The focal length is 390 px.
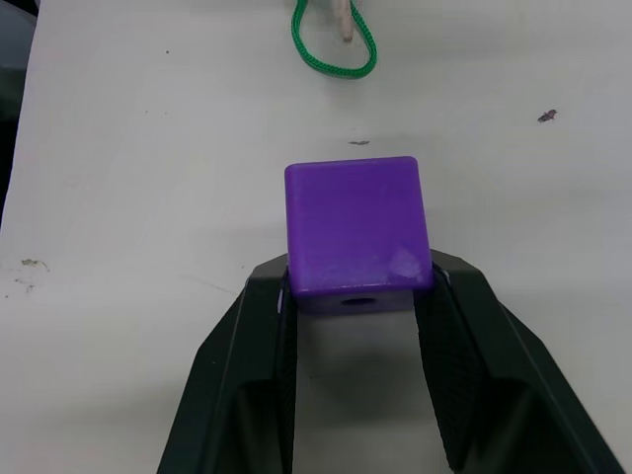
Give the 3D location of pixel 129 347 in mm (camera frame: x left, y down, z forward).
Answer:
(46, 28, 95)

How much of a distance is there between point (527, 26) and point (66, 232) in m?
0.164

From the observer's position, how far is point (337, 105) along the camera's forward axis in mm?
121

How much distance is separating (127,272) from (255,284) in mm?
46

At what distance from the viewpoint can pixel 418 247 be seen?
76mm

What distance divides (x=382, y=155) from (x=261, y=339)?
0.072 meters

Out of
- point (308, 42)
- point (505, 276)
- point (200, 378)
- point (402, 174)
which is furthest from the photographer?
point (308, 42)

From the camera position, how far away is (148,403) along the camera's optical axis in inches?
3.58

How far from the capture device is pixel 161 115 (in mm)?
119

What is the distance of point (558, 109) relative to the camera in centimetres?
12.3

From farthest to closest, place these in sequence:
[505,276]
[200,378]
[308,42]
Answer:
1. [308,42]
2. [505,276]
3. [200,378]

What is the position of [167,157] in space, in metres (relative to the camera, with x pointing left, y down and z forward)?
(0.044, -0.022, 0.114)

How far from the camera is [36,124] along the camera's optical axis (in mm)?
117

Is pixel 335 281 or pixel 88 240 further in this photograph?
pixel 88 240

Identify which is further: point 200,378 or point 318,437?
point 318,437

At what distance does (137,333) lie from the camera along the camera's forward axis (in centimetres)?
9.7

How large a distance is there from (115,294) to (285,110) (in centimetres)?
7.2

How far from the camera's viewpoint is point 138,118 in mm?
119

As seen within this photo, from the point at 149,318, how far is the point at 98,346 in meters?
0.014

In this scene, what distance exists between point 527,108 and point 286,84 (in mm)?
78

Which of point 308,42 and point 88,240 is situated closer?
point 88,240

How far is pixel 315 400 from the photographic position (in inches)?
3.55

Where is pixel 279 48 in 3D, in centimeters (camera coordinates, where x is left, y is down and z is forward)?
(1.2, -6.1, 12.8)
